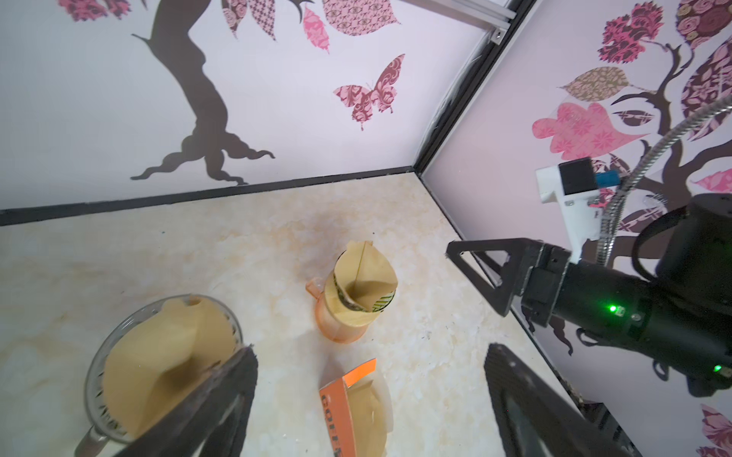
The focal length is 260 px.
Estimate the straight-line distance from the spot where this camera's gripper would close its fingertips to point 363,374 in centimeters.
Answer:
28.2

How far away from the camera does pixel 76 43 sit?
0.318m

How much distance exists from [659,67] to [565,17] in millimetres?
192

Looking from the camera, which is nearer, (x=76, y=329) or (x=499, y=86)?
(x=76, y=329)

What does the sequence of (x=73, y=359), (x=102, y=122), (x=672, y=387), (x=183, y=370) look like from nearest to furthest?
(x=183, y=370) < (x=73, y=359) < (x=102, y=122) < (x=672, y=387)

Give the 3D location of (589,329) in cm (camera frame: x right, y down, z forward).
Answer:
(19.0, 9.1, 22.1)

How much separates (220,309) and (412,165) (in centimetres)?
74.6

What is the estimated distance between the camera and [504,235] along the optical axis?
2.294 ft

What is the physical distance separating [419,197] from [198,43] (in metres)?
0.589

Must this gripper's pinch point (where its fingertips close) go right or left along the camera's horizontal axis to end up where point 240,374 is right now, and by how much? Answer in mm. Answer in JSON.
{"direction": "left", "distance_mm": 42}

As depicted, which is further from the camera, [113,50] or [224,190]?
[224,190]

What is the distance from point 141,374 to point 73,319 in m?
0.230

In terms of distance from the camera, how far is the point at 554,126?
564mm

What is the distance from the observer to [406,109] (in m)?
0.700

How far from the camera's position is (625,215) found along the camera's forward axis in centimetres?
49.2

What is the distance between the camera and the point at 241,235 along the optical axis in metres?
0.502

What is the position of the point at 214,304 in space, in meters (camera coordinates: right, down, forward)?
(-0.157, 0.082, 0.257)

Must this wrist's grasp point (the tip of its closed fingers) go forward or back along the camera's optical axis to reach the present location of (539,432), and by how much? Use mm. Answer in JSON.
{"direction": "back", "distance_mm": 26}

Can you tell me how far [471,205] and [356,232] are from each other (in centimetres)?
38.1

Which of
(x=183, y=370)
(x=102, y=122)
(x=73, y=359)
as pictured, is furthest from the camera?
(x=102, y=122)

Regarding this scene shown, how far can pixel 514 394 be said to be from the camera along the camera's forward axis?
0.256 ft

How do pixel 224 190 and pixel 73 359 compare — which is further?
pixel 224 190

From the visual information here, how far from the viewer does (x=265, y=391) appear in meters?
0.377

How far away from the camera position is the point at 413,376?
465 millimetres

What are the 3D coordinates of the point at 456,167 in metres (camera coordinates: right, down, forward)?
(0.266, -0.145, 0.791)

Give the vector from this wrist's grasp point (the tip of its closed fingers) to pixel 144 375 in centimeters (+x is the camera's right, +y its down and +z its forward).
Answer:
(-20.7, 8.6, 14.0)

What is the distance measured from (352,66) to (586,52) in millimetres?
463
